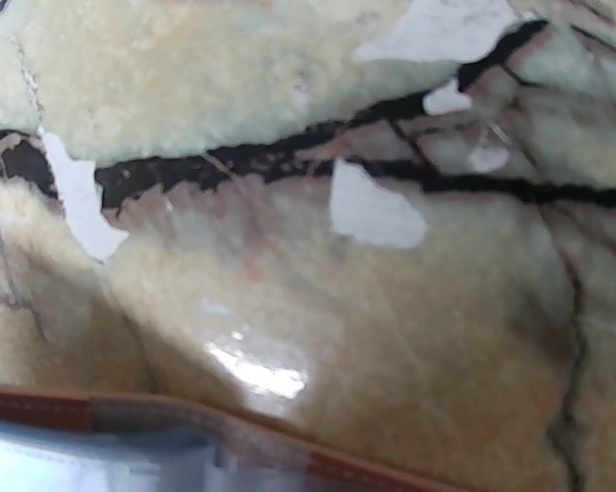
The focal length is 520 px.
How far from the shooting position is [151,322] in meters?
0.09

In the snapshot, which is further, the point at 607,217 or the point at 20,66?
the point at 20,66

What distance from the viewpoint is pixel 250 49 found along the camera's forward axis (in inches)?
3.01

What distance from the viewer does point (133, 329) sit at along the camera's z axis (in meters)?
0.09

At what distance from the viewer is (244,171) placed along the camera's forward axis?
0.08 meters

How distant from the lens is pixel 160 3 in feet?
0.26

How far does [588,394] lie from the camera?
6.7cm

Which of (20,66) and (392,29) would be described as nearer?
(392,29)

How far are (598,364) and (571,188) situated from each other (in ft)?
0.09

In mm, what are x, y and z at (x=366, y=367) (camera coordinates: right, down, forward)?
(9, 19, 79)

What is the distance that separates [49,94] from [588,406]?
115 millimetres

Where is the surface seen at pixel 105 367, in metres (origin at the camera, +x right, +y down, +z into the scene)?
(-0.042, 0.024, 0.098)

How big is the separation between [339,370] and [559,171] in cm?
4.6

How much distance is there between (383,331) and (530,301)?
0.90 inches

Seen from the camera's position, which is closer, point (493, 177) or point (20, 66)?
point (493, 177)

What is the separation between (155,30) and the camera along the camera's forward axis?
82mm

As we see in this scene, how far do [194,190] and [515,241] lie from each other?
51 millimetres

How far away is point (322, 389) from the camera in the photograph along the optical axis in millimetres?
82

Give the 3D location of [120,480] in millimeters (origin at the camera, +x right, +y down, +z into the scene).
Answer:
(-32, 39, 75)

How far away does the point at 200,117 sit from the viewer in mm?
81
